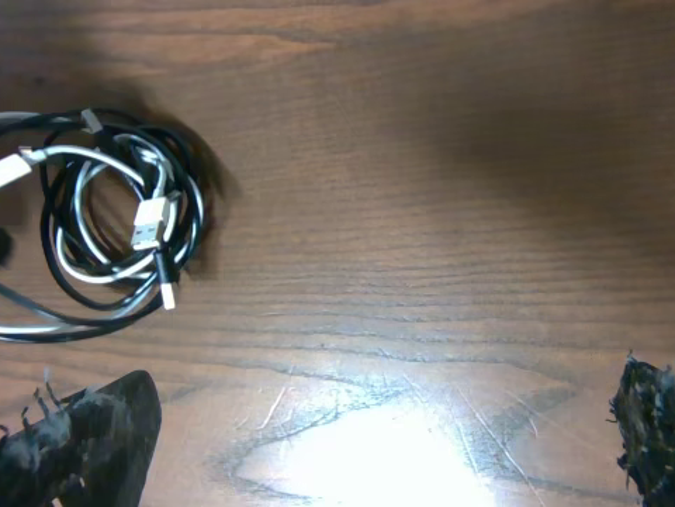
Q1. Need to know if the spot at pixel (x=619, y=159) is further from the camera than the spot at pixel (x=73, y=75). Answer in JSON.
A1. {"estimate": false}

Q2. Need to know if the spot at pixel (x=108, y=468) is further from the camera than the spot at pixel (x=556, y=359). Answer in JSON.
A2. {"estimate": false}

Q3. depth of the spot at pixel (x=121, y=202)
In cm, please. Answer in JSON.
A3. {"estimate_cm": 27.4}

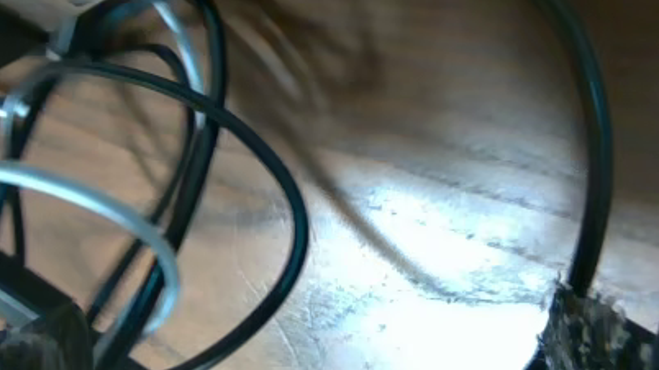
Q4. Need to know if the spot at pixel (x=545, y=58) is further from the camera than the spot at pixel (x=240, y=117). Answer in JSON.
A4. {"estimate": false}

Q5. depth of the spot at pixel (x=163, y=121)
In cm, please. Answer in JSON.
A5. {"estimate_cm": 15.7}

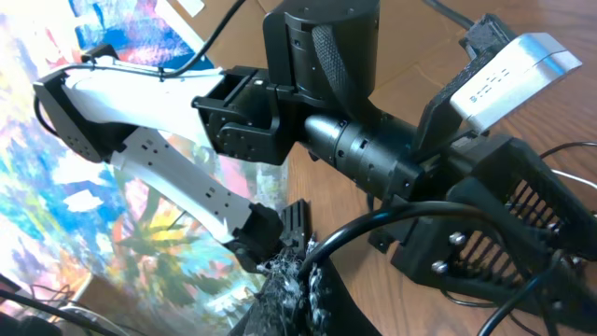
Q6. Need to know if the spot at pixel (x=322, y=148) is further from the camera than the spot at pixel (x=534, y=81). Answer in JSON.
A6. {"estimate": true}

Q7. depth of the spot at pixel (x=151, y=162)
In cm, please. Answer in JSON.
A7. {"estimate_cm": 38.9}

